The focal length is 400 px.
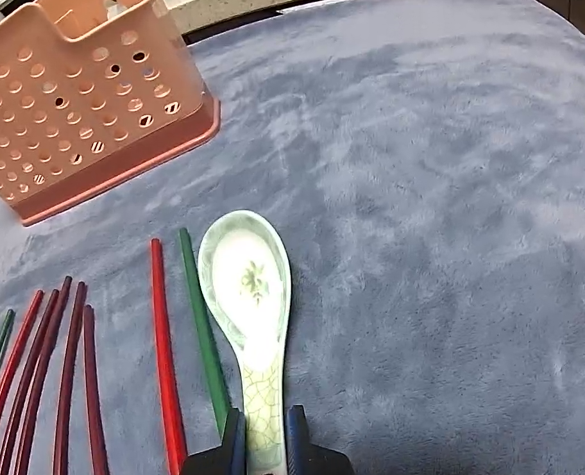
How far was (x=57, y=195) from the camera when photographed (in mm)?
259

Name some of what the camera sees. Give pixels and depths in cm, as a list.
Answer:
- pale green ceramic spoon (248,302): 14.8 cm
- green chopstick (203,334): 15.3 cm

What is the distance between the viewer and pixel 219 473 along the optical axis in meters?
0.078

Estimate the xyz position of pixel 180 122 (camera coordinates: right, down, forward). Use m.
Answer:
(-0.070, -0.077, 0.244)

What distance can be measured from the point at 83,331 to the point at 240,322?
0.091 m

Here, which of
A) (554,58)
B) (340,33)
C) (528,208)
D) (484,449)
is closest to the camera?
(484,449)

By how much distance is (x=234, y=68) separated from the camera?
0.320 metres

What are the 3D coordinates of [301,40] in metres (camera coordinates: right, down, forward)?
(0.010, -0.175, 0.320)

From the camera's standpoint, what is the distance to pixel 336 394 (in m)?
0.124

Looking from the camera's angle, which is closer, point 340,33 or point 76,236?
point 76,236

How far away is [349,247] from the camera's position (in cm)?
15.9

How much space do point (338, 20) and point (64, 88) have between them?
24.8cm

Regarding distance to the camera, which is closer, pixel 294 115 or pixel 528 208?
pixel 528 208

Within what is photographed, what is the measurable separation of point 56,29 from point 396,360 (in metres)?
0.234

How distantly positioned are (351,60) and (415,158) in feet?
0.415

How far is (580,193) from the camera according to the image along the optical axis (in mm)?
144

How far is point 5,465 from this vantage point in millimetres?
138

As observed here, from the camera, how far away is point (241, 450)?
0.092 meters
